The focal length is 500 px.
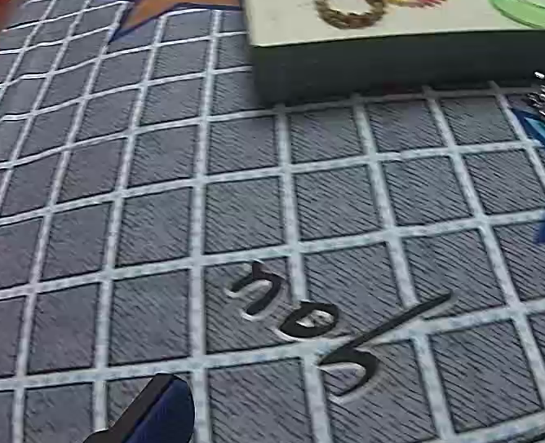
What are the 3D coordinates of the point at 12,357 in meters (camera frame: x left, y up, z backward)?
(0.111, -0.053, -0.185)

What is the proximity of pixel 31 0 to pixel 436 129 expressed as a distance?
390mm

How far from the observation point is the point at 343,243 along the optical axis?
7.78 inches

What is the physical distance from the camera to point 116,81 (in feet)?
0.953

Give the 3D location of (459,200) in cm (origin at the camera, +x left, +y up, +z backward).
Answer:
(-8.0, 0.9, -20.5)

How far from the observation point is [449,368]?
0.159m

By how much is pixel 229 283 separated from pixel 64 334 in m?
0.072

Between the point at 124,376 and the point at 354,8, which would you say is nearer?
the point at 124,376

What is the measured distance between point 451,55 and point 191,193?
0.147 metres

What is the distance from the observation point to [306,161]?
22.8 cm

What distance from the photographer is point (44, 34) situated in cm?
35.3

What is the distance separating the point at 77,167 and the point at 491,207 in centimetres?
20.1

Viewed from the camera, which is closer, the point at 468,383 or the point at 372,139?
the point at 468,383

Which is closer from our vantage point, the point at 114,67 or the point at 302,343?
the point at 302,343

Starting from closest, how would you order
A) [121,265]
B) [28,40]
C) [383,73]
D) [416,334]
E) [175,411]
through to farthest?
[175,411] → [416,334] → [121,265] → [383,73] → [28,40]

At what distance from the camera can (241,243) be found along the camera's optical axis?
0.204m

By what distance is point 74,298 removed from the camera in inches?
7.77

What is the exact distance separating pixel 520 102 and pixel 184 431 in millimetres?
233

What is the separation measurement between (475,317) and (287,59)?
0.484ft

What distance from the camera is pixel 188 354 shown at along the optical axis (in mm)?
176

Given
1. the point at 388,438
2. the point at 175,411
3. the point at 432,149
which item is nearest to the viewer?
the point at 175,411

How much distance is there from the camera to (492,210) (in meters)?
0.199

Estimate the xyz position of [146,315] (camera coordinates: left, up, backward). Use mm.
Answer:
(50, -35, -188)
